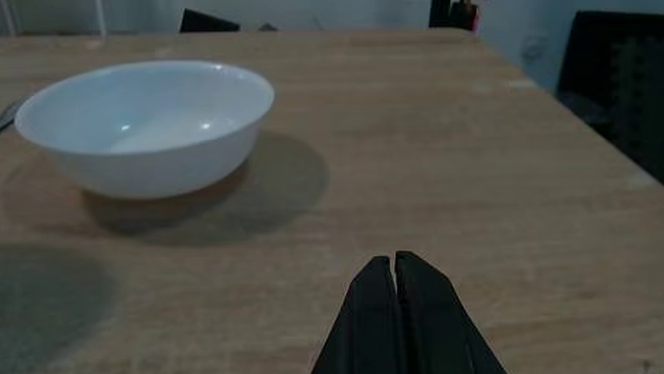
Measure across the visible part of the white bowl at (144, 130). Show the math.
Real size ≈ 12.6 cm
Edges: (18, 130), (258, 130)
Size in pixels = 258 - 18 = 240 px
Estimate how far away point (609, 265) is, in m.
0.276
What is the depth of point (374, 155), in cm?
38.0
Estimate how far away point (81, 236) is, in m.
0.300
